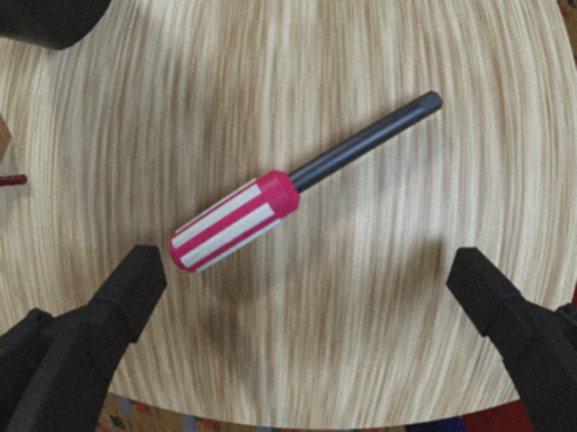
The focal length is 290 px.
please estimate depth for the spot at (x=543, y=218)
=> 102 millimeters
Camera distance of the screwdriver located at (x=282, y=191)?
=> 91 millimeters
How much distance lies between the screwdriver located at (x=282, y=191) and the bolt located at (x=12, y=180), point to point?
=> 157 millimeters
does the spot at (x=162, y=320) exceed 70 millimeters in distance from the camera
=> yep
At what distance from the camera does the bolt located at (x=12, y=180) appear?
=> 109 millimeters
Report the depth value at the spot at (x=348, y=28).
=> 100 millimeters
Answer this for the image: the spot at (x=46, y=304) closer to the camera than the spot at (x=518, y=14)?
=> nope
